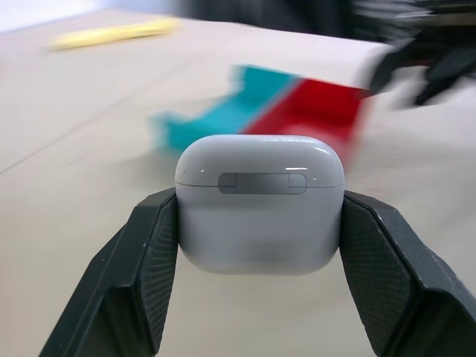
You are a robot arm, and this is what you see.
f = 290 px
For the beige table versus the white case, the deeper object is the beige table.
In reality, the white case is 1.9 inches wide.
